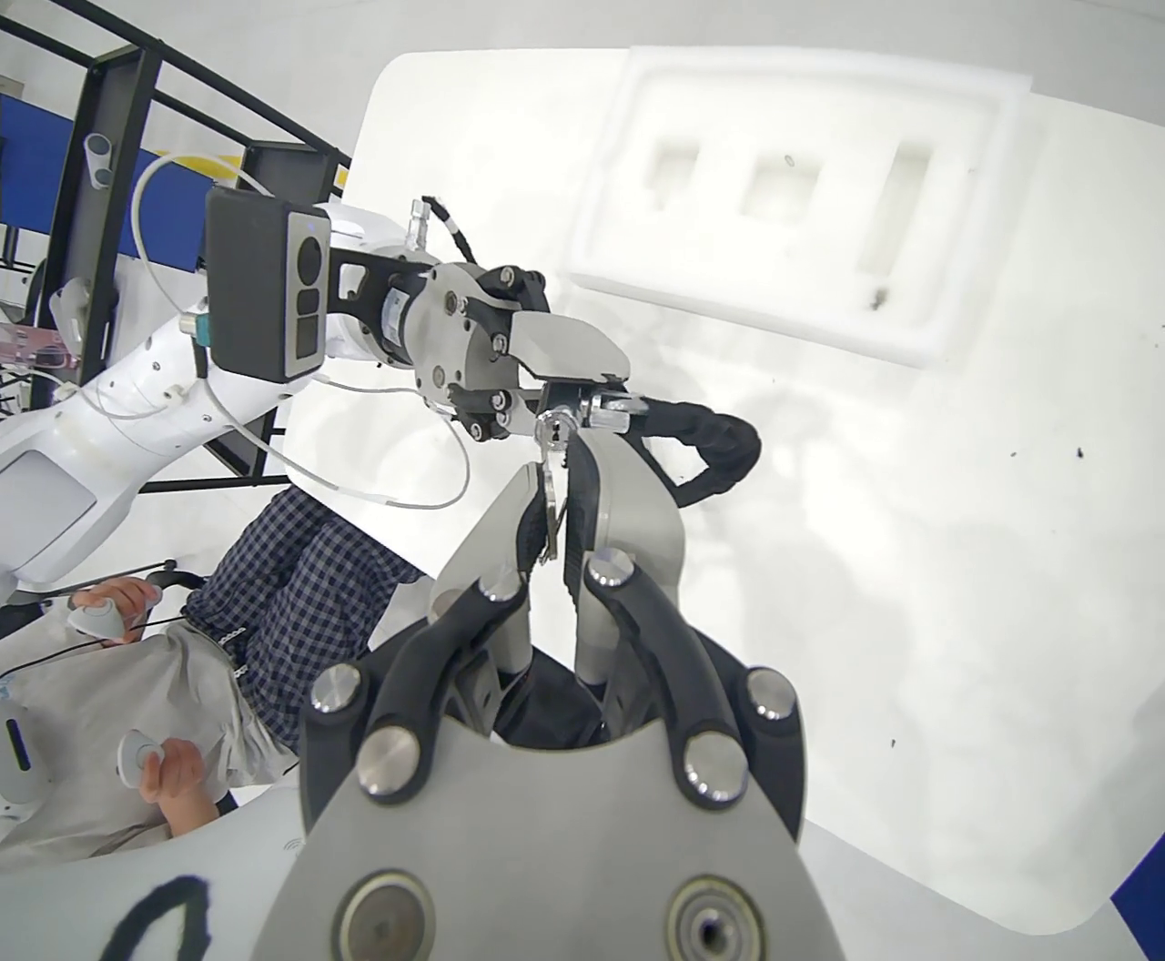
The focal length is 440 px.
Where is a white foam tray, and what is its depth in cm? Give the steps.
Position in the image: (821, 282)
Edges: (600, 132), (988, 226)
Apparent size = √((988 − 600)² + (226 − 132)²) = 399 px
Real size ≈ 31.3 cm
Distance from the camera = focal length × real size / apparent size = 440 × 31.3 / 399 = 34.5 cm
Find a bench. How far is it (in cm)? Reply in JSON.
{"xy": [909, 565], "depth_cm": 32.6}
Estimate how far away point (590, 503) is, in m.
0.103
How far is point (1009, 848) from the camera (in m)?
0.292
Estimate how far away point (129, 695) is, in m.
0.594
